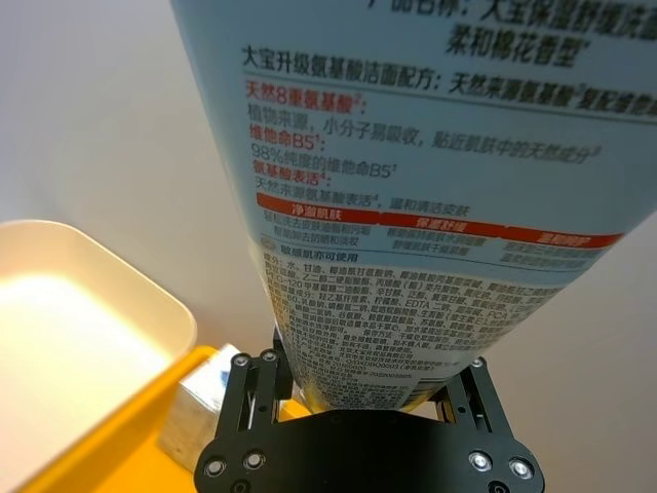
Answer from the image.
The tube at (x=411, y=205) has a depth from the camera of 5.8 centimetres.
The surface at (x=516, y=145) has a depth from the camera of 4.9 centimetres.
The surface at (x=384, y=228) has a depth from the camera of 6.2 centimetres.
